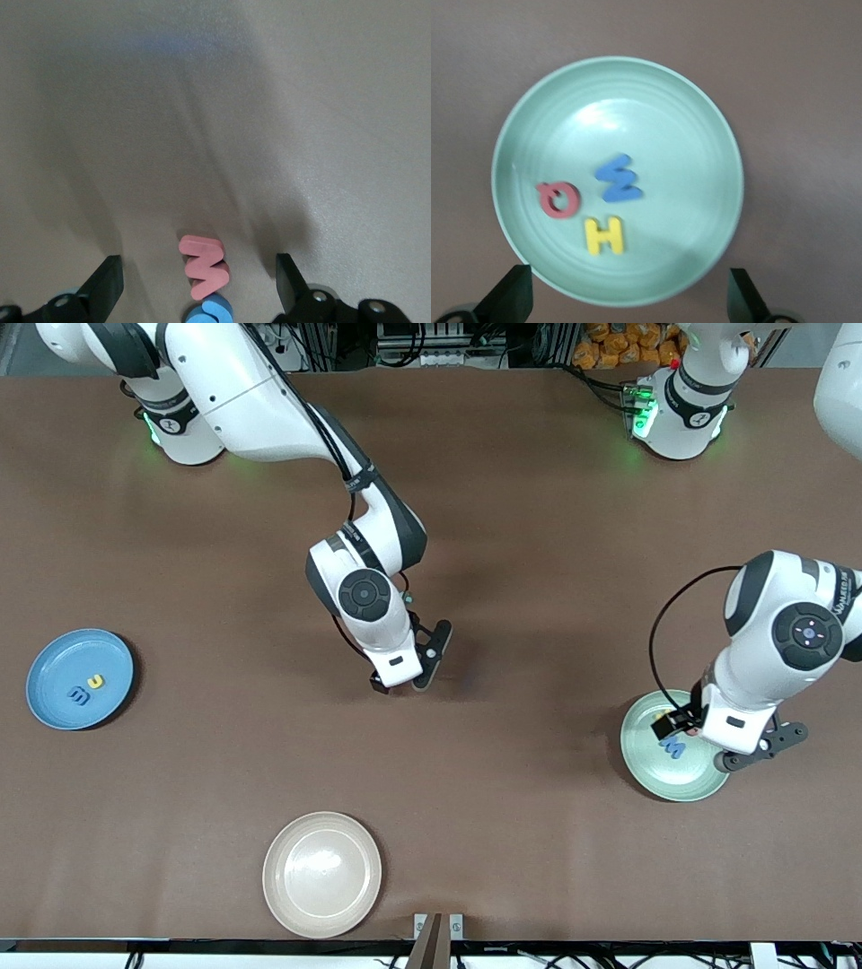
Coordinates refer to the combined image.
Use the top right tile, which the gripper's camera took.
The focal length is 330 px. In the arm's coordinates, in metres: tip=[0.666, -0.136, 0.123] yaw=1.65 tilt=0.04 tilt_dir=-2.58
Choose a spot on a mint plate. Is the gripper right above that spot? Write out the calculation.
Mint plate: pixel (708, 133)
Where the gripper would land: (642, 222)
Gap right in the image: about 0.055 m
Gap up in the image: about 0.075 m
Image right, in the arm's axes = (cos(yaw), sin(yaw)) = (cos(1.65), sin(1.65)) = (-0.079, 0.997)
Image up, in the arm's axes = (-sin(yaw), cos(yaw)) = (-0.997, -0.079)
Move = gap right * image right + gap up * image up = 0.055 * (-0.079, 0.997) + 0.075 * (-0.997, -0.079) = (-0.079, 0.049) m
Goal = tip + move = (0.666, -0.136) + (-0.079, 0.049) = (0.587, -0.087) m
Distance to move = sqrt((-0.079)^2 + 0.049^2) = 0.093 m
Lined up (within 0.02 m)? 0.093 >= 0.02, so no
